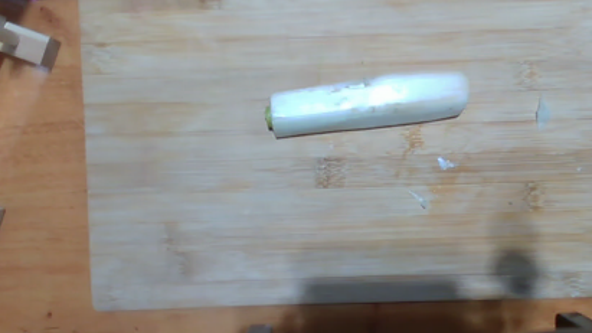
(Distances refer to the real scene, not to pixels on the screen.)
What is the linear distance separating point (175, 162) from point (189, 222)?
0.039 m

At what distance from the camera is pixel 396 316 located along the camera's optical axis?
419 mm

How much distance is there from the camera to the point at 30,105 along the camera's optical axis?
16.83 inches

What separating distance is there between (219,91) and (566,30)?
8.65 inches

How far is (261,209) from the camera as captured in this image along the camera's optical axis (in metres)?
0.409

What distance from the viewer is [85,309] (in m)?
0.426

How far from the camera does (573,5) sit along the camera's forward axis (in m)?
0.408

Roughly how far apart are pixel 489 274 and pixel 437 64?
0.446 ft

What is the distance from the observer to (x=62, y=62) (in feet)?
1.400

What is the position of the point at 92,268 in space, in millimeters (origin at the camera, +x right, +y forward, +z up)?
(-128, 411, -65)

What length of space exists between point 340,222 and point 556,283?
0.463 feet

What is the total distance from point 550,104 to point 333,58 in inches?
5.46

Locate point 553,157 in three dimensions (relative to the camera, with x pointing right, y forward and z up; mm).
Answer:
(161, 408, 5)

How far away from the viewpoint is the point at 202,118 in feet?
1.342

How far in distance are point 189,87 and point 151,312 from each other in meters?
0.147

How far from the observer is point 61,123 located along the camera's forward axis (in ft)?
1.401

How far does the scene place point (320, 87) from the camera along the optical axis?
40.8 centimetres

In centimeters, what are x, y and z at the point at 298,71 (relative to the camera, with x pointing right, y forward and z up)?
(0.2, 40.9, 6.0)
